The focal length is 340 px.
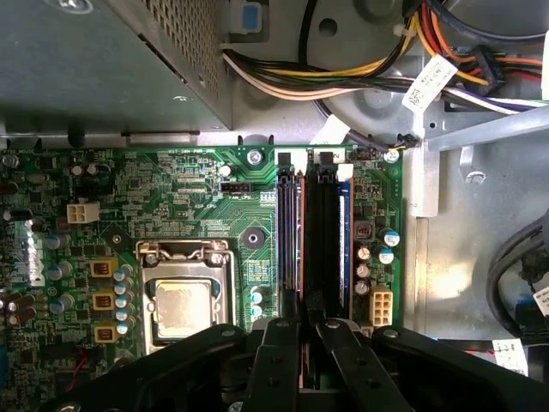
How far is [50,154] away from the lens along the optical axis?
0.18m

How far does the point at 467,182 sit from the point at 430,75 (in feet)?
0.25

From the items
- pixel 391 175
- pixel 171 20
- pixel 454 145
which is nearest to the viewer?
pixel 171 20

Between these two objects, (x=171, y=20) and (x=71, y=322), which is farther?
(x=71, y=322)

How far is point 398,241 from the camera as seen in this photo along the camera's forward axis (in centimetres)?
17.6

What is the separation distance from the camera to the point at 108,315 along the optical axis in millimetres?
188

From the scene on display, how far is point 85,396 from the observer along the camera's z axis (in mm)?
76

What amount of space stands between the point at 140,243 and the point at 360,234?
0.385 ft

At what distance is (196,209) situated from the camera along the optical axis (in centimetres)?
18.3

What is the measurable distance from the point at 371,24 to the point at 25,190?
0.21 meters

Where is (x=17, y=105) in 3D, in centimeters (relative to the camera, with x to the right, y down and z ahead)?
(-9.2, -3.7, 12.0)

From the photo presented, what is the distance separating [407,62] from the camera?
0.18 meters

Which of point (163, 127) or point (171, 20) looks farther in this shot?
point (163, 127)

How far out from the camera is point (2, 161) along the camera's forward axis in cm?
18.2

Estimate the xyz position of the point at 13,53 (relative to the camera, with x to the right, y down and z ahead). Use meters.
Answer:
(-0.056, -0.033, 0.072)

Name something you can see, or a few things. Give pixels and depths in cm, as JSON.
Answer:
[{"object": "motherboard", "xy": [172, 207], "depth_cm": 18.3}, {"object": "processor socket", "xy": [181, 300], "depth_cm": 18.3}]

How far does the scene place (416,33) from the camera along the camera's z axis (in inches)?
6.03

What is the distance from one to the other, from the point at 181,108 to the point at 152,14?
0.06m
